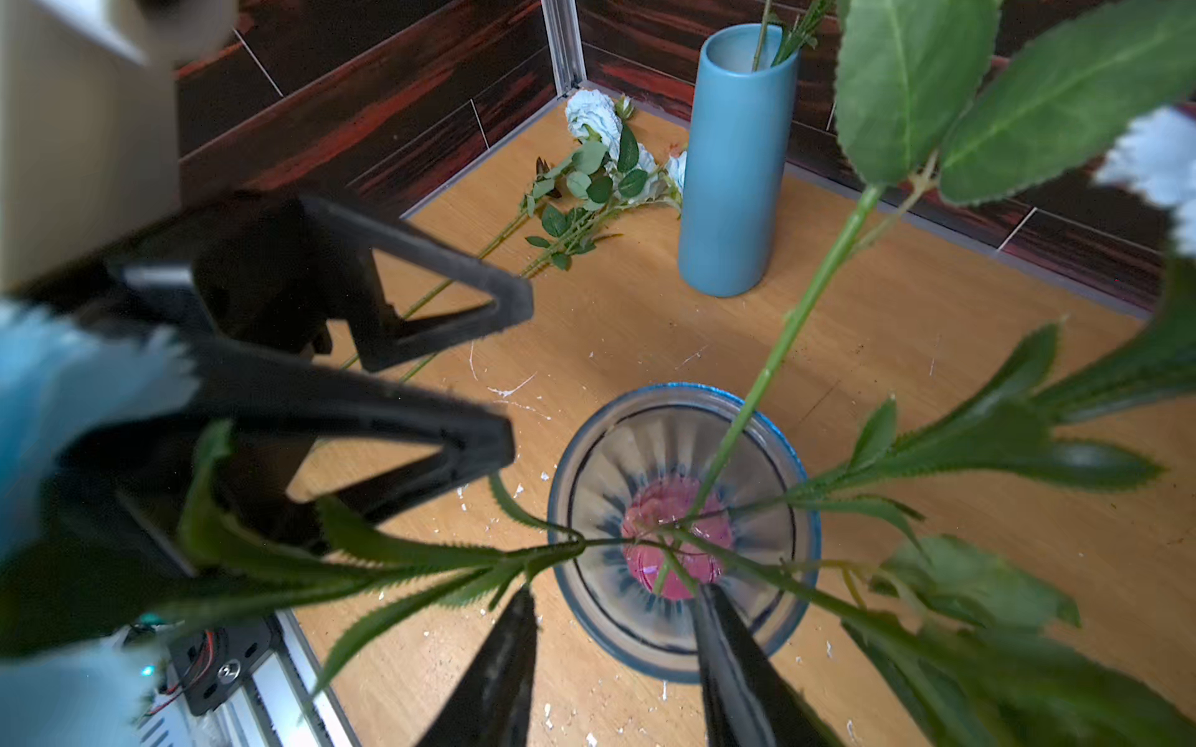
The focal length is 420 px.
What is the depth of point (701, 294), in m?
0.476
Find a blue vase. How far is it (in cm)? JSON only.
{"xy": [741, 99], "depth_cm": 31.2}
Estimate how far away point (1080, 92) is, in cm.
9.0
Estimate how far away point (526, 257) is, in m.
0.536
